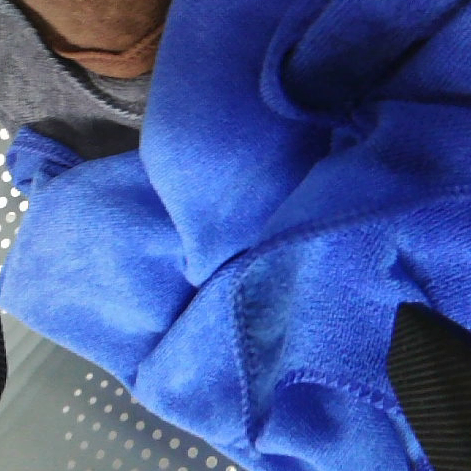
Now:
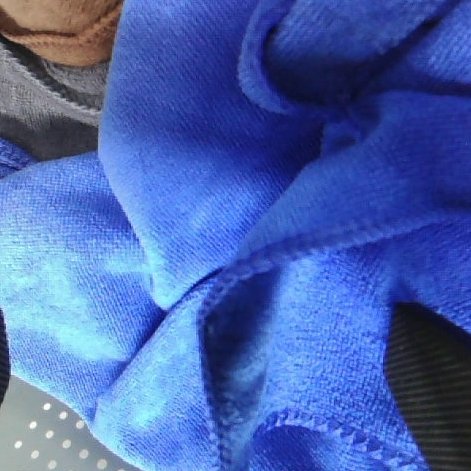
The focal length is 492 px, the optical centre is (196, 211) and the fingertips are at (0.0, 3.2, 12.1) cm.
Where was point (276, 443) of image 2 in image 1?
[294, 398]
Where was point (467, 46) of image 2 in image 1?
[448, 64]
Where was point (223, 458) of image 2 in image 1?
[251, 400]
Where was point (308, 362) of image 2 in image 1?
[321, 328]
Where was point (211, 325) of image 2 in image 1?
[239, 294]
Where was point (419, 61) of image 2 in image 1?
[410, 75]
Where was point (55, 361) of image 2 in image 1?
[99, 334]
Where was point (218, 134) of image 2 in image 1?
[242, 136]
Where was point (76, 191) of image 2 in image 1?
[120, 185]
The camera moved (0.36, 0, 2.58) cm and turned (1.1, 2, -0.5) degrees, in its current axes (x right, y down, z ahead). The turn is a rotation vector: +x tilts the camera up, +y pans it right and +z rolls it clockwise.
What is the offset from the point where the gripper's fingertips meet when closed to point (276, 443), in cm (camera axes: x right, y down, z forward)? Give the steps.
In image 1: (294, 398)
Lens distortion: small
With the camera's turn undone = (294, 398) rotated by (-1.1, -2, 0.5) degrees = (275, 408)
Disparity in y = 408 − 443 = -35 px
Pixels from centre = 408 − 211 = 197 px
Depth = (focal length × move down − pixels from centre × move ahead) ÷ disparity = (492 × 0 − 197 × 2.58) ÷ (-35) = (0 − 508.26) ÷ (-35) = -508.26 ÷ (-35) = 14.5 cm
Right of the camera = (x − centre x) × depth ÷ focal length = (276 − 196) × 14.5 ÷ 492 = 2.4 cm
Down from the camera = (y − centre y) × depth ÷ focal length = (443 − 211) × 14.5 ÷ 492 = 6.8 cm
From the fingertips = (right, down, depth) − fingertips = (2.4, 6.8, 14.5) − (0.0, 3.2, 12.1) = (2.4, 3.6, 2.4) cm
Between the fingers? no
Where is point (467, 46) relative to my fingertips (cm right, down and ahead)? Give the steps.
In image 1: (448, 64)
Lens distortion: small
With the camera's turn undone = (448, 64) rotated by (-1.1, -2, 0.5) degrees = (427, 79)
Disparity in x = 427 − 467 = -40 px
Pixels from centre = 427 − 196 = 231 px
Depth = (focal length × move right − pixels from centre × move ahead) ÷ disparity = (492 × 0.36 − 231 × 2.58) ÷ (-40) = (177.12 − 595.98) ÷ (-40) = -418.86 ÷ (-40) = 10.5 cm
Right of the camera = (x − centre x) × depth ÷ focal length = (467 − 196) × 10.5 ÷ 492 = 5.8 cm
Down from the camera = (y − centre y) × depth ÷ focal length = (46 − 211) × 10.5 ÷ 492 = -3.5 cm
From the fingertips = (right, down, depth) − fingertips = (5.8, -3.5, 10.5) − (0.0, 3.2, 12.1) = (5.8, -6.7, -1.6) cm
Between the fingers? no
